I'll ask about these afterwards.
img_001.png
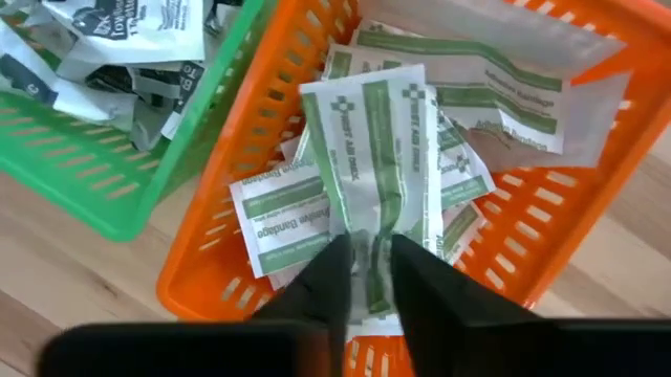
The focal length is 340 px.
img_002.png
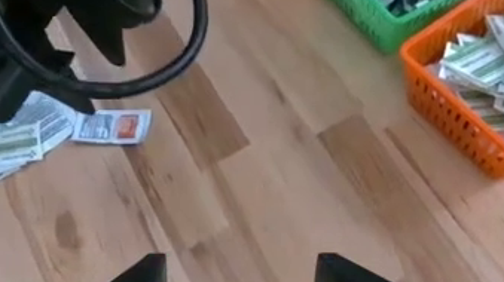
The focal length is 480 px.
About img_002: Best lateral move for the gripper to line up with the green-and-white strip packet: left.
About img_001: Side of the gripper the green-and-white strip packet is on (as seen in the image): right
